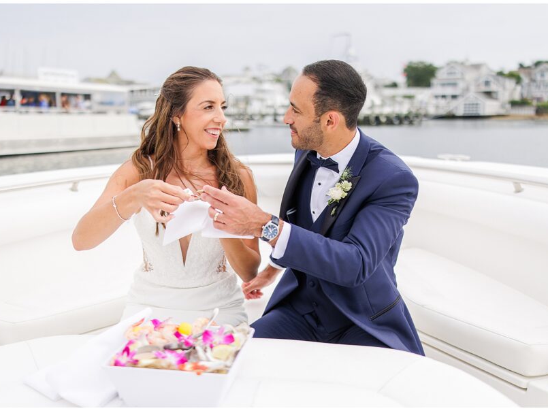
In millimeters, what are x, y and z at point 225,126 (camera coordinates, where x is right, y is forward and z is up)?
(-210, 2197, 344)

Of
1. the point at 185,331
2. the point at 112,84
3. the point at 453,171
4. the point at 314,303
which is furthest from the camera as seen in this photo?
the point at 112,84

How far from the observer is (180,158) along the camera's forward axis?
2.24 meters

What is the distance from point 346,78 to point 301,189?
450 mm

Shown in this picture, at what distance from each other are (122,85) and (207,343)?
24287 mm

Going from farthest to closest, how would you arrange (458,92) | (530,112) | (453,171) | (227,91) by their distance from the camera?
(458,92), (530,112), (453,171), (227,91)

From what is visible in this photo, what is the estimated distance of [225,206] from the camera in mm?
1529

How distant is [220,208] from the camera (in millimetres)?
1533

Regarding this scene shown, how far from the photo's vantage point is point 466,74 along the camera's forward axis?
4.86 m

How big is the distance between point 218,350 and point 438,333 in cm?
155

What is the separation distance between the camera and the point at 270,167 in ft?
12.1

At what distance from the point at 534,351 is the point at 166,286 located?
148 cm

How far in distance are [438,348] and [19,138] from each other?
1702cm

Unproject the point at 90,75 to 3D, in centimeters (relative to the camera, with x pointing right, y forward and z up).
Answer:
(-1306, 3581, 921)

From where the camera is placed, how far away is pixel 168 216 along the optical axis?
1608 millimetres

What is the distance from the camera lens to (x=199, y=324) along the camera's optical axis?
47.2 inches

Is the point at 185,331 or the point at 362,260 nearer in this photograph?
the point at 185,331

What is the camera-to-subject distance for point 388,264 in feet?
6.16

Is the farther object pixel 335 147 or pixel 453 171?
pixel 453 171

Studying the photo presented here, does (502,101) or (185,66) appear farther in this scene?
(502,101)

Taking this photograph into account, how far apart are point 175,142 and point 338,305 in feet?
3.31

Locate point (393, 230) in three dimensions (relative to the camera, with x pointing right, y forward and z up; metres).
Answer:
(0.40, 1.72, -0.08)

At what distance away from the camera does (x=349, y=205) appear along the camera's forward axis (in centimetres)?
177
